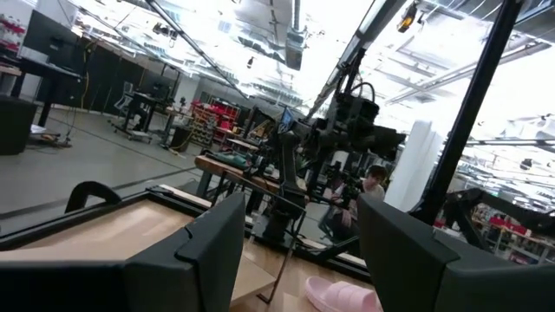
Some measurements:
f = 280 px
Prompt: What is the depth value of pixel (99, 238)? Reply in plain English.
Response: Measured from the camera, pixel (99, 238) is 1.6 ft away.

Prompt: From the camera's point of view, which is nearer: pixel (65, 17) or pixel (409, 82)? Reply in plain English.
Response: For pixel (65, 17) versus pixel (409, 82), closer to the camera is pixel (65, 17).

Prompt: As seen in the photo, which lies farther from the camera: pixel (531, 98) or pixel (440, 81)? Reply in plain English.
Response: Seen from the camera, of pixel (531, 98) and pixel (440, 81) the further one is pixel (440, 81).

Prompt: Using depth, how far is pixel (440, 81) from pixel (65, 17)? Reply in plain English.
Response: As the crow flies, pixel (440, 81) to pixel (65, 17) is 16.9 ft.

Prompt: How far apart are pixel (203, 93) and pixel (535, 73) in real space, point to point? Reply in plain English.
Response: The segment joining pixel (203, 93) and pixel (535, 73) has a length of 14.7 ft.

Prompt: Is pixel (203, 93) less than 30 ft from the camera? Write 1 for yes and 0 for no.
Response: 1

